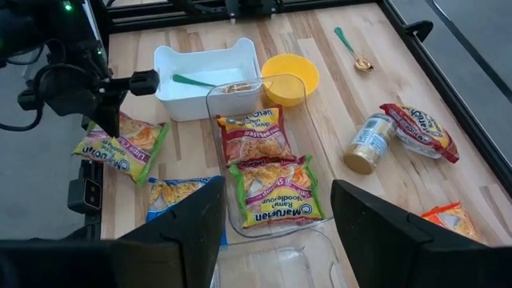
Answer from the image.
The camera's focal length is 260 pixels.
end effector tip to the packet at (426, 138) distance:
43.6cm
